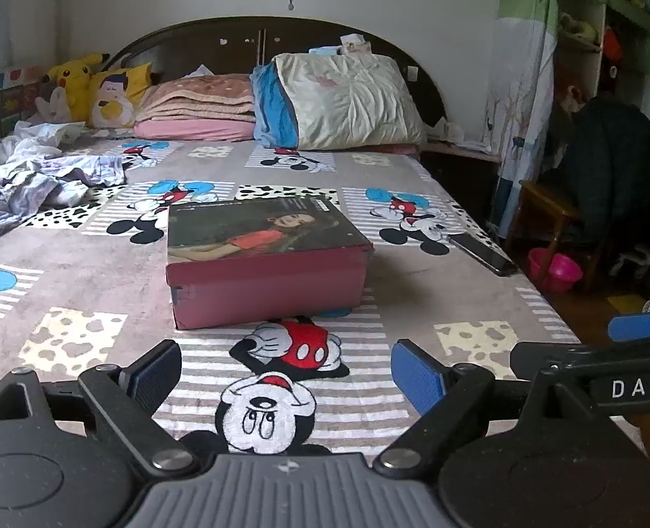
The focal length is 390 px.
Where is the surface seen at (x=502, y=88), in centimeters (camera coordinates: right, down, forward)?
(94.5, -89.6, 172.7)

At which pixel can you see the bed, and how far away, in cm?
(394,280), 65.9 cm

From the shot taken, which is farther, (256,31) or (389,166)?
(256,31)

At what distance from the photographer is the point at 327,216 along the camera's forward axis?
607mm

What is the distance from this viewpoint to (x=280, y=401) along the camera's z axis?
1.350ft

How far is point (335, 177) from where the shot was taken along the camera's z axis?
1.139 meters

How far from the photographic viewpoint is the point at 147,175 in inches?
40.88

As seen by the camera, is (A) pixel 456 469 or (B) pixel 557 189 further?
(B) pixel 557 189

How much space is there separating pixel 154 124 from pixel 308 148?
2.164 feet

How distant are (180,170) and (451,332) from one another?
0.903 metres

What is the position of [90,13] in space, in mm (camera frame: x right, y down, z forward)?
(-1267, -1398, 1522)

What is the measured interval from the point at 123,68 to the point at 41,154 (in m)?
0.797

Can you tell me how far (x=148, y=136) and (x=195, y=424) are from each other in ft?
4.531

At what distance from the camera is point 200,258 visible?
1.528ft

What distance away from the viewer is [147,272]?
23.88 inches

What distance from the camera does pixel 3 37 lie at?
1025 millimetres

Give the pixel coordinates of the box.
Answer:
(265, 258)

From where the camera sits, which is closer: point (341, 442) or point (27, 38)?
point (341, 442)

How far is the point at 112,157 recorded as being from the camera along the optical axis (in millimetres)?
1061
